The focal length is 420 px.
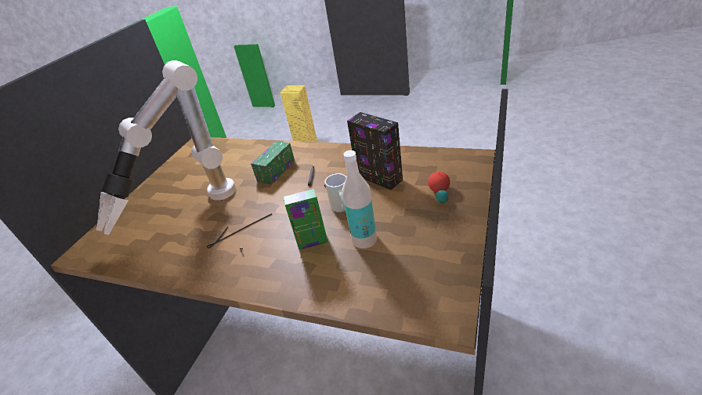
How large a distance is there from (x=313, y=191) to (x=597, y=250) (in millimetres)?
1822

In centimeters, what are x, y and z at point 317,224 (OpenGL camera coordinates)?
(-9.5, -7.7, -119.4)

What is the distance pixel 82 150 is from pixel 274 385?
1.263 m

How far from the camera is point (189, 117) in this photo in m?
1.316

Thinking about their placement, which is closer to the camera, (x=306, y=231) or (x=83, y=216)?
(x=306, y=231)

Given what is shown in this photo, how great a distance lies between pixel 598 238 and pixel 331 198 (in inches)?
68.88

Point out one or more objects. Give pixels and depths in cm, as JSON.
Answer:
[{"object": "bottle", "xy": [358, 204], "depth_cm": 110.2}, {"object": "box", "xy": [273, 162], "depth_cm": 150.7}]

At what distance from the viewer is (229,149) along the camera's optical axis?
1.780 m

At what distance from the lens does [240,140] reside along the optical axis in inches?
71.85

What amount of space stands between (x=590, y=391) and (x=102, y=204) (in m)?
1.954

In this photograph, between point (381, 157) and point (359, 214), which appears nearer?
point (359, 214)

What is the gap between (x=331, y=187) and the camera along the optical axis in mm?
1290

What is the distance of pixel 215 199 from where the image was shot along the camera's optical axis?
1.489 m

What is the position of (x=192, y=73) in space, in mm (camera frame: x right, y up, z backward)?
(-475, 372, -1248)

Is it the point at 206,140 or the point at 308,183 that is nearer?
the point at 206,140

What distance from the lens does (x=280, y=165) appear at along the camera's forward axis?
61.12 inches

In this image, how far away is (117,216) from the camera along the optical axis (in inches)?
50.36

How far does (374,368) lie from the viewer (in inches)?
74.85
